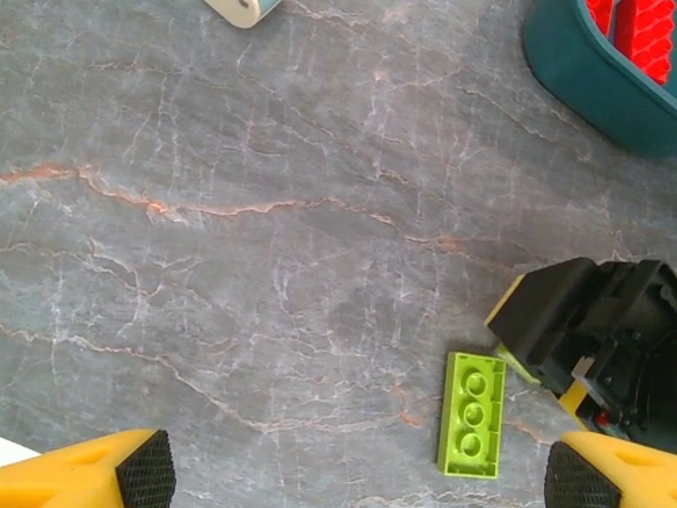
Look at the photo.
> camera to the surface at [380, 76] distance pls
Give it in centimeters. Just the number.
31.6
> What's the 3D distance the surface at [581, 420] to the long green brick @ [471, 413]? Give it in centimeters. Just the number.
7.3
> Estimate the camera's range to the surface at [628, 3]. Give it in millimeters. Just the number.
366
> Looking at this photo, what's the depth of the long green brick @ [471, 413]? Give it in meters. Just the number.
0.289
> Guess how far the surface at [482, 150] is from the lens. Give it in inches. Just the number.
12.9
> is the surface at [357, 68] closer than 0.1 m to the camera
No.
